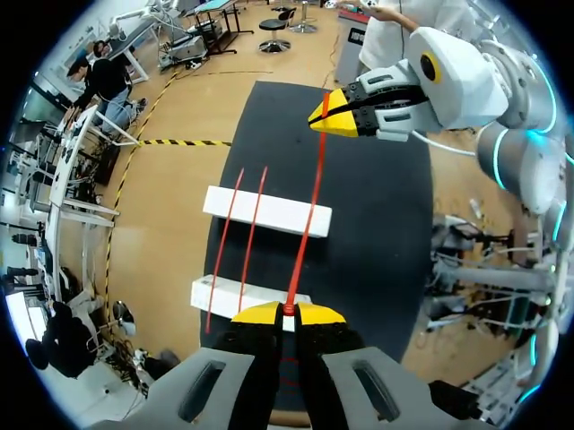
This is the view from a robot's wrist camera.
1. How far from the blocks @ (267, 210) is point (204, 239) in cm? Answer in a sentence.
I get 103.9 cm.
2. Under 92 cm from the camera, the blocks @ (267, 210)?
Yes
3. Between point (337, 218) and point (354, 227), what's the distance in cm? Tell me briefly.
5.5 cm or so.
4. What distance is point (268, 139) from the camera at in cm? Answer in a sentence.
Its depth is about 53.3 cm.
